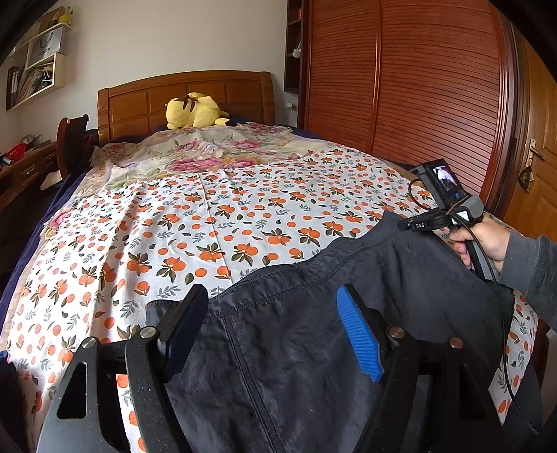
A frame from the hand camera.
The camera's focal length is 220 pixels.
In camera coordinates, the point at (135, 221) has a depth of forty-four centimetres.
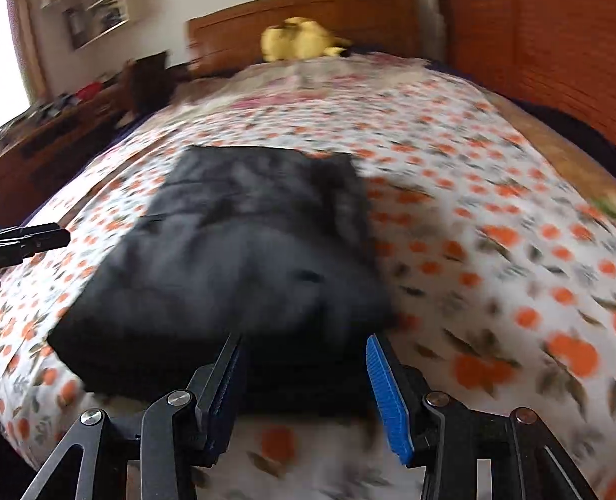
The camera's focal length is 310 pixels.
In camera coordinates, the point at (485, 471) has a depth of eleven centimetres.
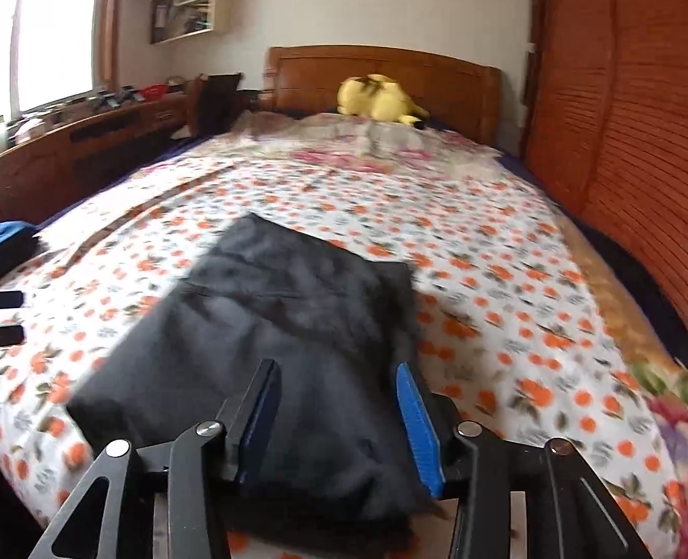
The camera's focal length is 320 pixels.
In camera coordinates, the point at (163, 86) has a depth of one hundred fifty-three centimetres.
